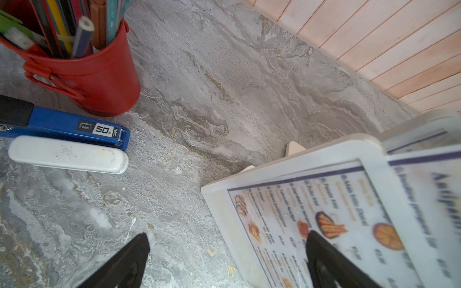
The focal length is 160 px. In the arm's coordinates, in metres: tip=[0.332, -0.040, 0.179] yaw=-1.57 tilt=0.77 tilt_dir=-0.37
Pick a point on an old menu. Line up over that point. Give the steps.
Old menu: pixel (327, 200)
Where the gripper would land: (190, 208)
Error right in the image ≈ 0.050 m
Error up in the image ≈ 0.020 m
Image right, in the arm's axes = (cos(yaw), sin(yaw)) = (cos(-1.57), sin(-1.57)) = (0.001, -1.000)
Image up, in the arm's axes = (-sin(yaw), cos(yaw)) = (1.000, 0.001)
Move = error right × image right + error up × image up = 0.050 × (0.001, -1.000) + 0.020 × (1.000, 0.001) = (0.020, -0.050) m
Target = tip + move = (0.332, -0.040) + (0.020, -0.050) = (0.352, -0.090) m
Length of the move = √(0.020² + (-0.050)²) = 0.054 m
Already lined up (within 0.02 m)? 0.054 ≥ 0.02, so no
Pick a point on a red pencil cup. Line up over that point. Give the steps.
Red pencil cup: pixel (98, 80)
Where the gripper would land: (190, 208)
Error right in the image ≈ -0.109 m
Error up in the image ≈ 0.128 m
Image right, in the arm's axes = (cos(yaw), sin(yaw)) = (cos(-1.57), sin(-1.57)) = (0.001, -1.000)
Image up, in the arm's axes = (-sin(yaw), cos(yaw)) = (1.000, 0.001)
Move = error right × image right + error up × image up = -0.109 × (0.001, -1.000) + 0.128 × (1.000, 0.001) = (0.128, 0.109) m
Target = tip + move = (0.332, -0.040) + (0.128, 0.109) = (0.460, 0.069) m
Length of the move = √(0.128² + 0.109²) = 0.168 m
Already lined up (within 0.02 m)? 0.168 ≥ 0.02, so no
